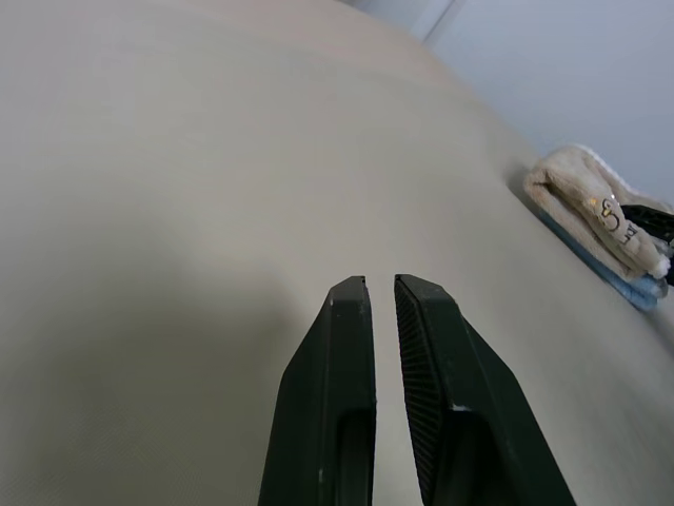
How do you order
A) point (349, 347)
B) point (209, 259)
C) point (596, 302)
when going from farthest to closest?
point (596, 302), point (209, 259), point (349, 347)

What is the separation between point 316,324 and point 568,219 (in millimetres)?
407

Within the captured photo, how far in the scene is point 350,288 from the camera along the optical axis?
85 millimetres

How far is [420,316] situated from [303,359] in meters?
0.022

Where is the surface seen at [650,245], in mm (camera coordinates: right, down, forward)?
(286, -10, 376)

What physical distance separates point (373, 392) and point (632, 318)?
0.436 metres

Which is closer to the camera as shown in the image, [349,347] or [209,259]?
[349,347]

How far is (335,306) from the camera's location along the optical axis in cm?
7.7

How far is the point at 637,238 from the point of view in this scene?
0.378 metres

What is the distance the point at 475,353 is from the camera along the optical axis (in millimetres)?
68

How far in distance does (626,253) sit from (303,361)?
420 millimetres

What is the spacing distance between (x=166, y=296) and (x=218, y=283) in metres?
0.020

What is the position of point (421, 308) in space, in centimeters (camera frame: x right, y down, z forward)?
(1.5, 1.0, 7.6)

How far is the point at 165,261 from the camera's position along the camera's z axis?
0.144 m

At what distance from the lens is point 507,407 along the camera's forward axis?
0.203ft

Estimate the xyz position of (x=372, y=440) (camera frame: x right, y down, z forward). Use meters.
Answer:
(0.005, 0.027, 0.061)

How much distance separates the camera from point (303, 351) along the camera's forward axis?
0.230 feet

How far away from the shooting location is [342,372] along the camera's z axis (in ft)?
0.209

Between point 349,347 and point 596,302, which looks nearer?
point 349,347

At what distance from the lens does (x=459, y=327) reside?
0.073 meters

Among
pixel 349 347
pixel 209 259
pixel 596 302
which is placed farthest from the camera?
pixel 596 302
